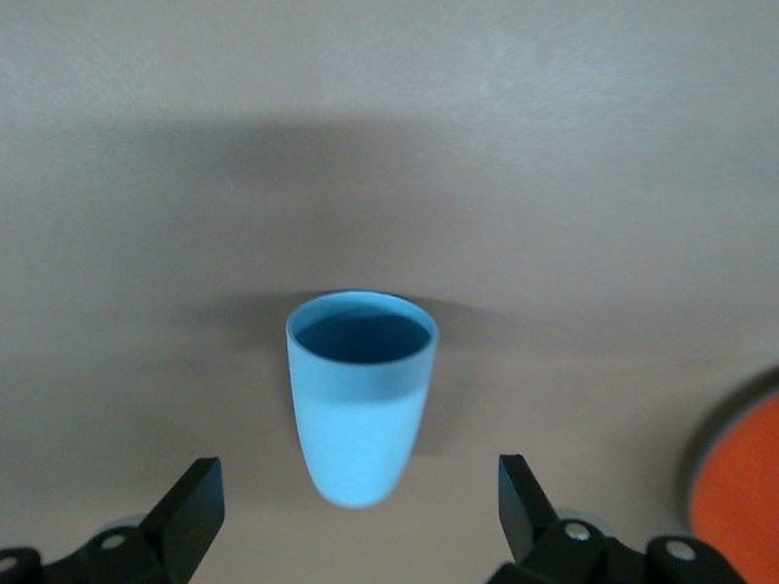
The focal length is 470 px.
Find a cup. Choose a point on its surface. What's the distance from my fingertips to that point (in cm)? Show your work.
Where the fingertips would meet: at (361, 465), depth ≈ 16.4 cm
Cup: at (360, 346), depth ≈ 28.0 cm
Ahead = object depth - fingertip depth = 28.0 - 16.4 = 11.6 cm
Right of the fingertips ≈ -0.8 cm
Down from the fingertips ≈ -2.9 cm
Total distance = sqrt(ahead^2 + right^2 + down^2) = sqrt(11.6^2 + (-0.8)^2 + (-2.9)^2) = 12.0 cm
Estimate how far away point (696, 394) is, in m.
0.286
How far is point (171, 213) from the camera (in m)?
0.259
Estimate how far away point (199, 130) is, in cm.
24.3
